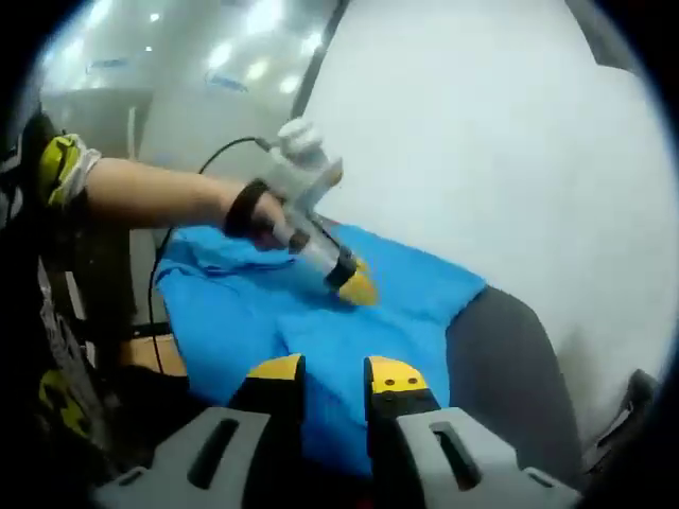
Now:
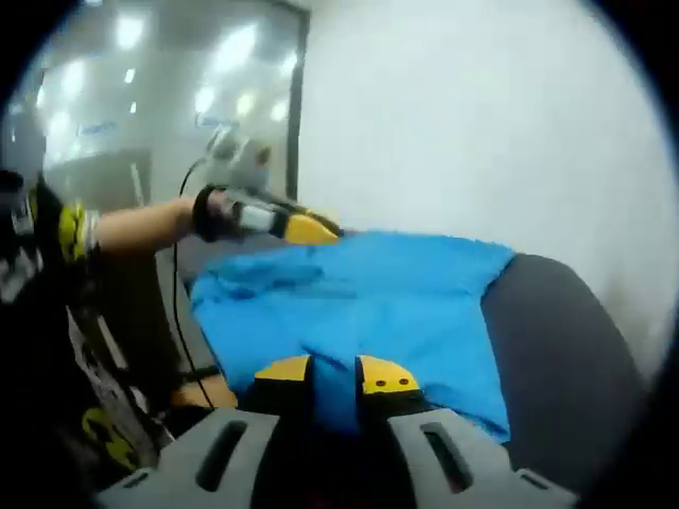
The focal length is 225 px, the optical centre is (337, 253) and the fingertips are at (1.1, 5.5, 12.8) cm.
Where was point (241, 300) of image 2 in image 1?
[212, 278]
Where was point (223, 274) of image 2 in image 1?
[197, 245]
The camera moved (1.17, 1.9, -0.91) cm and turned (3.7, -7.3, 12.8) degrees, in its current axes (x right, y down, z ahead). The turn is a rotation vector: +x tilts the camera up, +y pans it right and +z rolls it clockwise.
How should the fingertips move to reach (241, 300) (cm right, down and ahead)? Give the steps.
Same point in image 1: (212, 278)
Lens distortion: too large to triangulate
Depth by eye ≈ 24.6 cm
Right of the camera ≈ -11.4 cm
Down from the camera ≈ 5.6 cm
Offset = (right, down, depth) − fingertips = (-11.4, 5.6, 24.6) − (1.1, 5.5, 12.8) = (-12.5, 0.1, 11.8) cm
Between the fingers? no
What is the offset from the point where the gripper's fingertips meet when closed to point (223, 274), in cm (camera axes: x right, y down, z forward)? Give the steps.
Same point in image 1: (197, 245)
Lens distortion: too large to triangulate
Depth by eye ≈ 30.9 cm
Right of the camera ≈ -17.2 cm
Down from the camera ≈ 3.1 cm
Offset = (right, down, depth) − fingertips = (-17.2, 3.1, 30.9) − (1.1, 5.5, 12.8) = (-18.3, -2.4, 18.1) cm
Between the fingers? no
